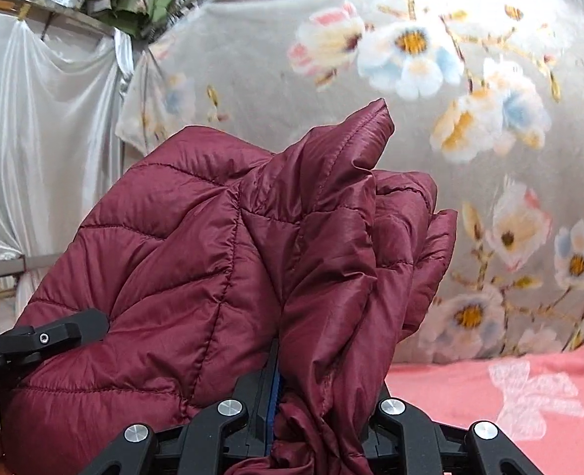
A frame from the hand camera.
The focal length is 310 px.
(1) Is the jacket @ [217, 277] at a shallower depth than point [502, 188]? (yes/no)
Solution: yes
(2) Depth estimate for the grey floral curtain @ [480, 113], please. Use centimeters. No need to be exact. Number only.
Solution: 50
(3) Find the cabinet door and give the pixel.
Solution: cabinet door not found
